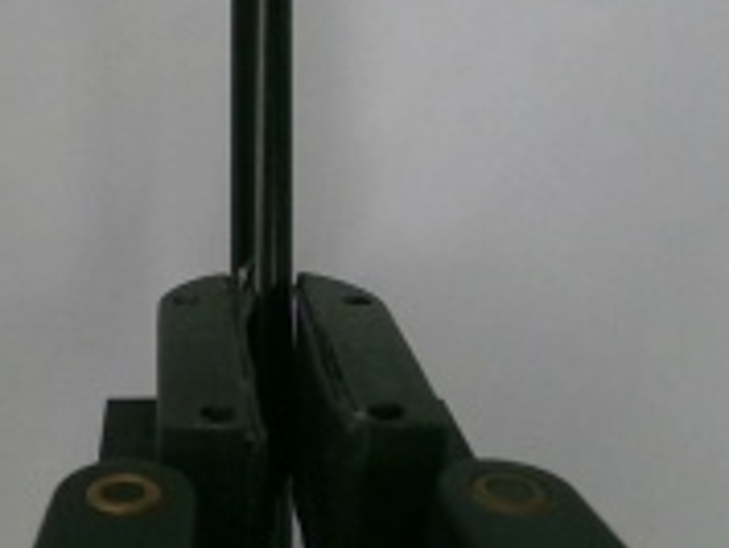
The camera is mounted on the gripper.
Q1. Checking: how far is the surface at (343,315) from my camera right now? (Unit: cm)
A1. 9.3

Q2. Is the camera closer to the surface at (488,298) than to the surface at (129,533)?
A2. no

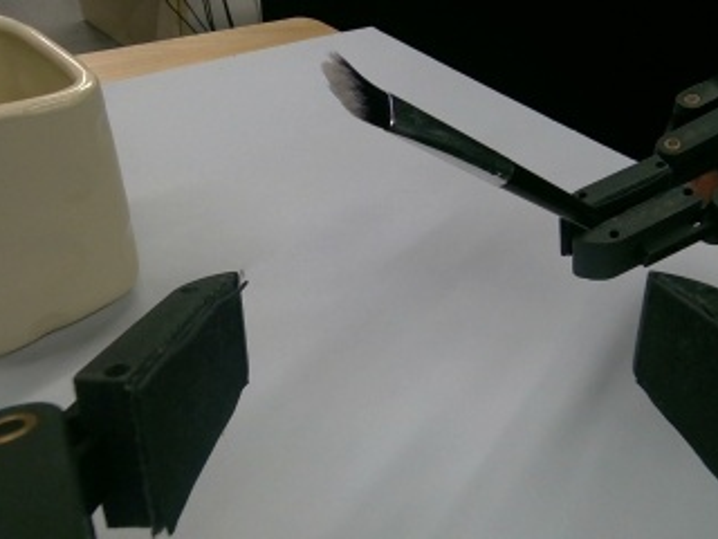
Q3. Checking: how far is the surface at (196,122) from my camera right now? (Unit: cm)
A3. 37.1

Q4. Is the camera closer to the surface at (153,499) than to the surface at (221,97)?
A4. yes

